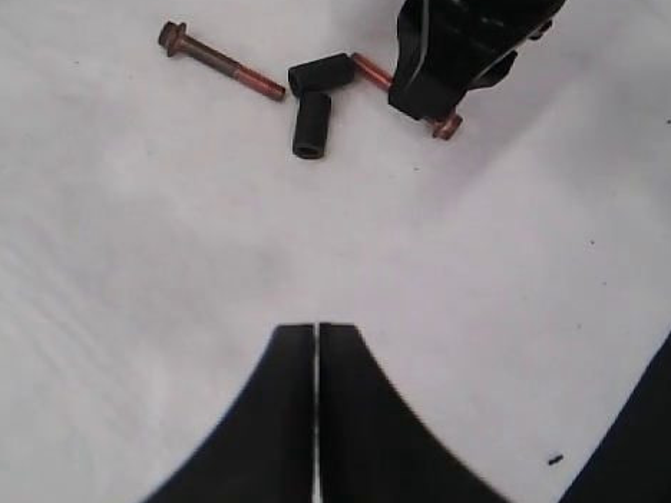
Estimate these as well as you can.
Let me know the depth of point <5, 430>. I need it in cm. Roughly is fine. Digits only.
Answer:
32
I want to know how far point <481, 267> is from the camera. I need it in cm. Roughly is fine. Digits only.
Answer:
38
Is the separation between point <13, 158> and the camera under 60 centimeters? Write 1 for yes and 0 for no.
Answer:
1
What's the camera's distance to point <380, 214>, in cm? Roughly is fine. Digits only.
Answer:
38
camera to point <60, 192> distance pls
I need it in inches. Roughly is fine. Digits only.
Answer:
14
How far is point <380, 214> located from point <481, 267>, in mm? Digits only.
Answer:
60
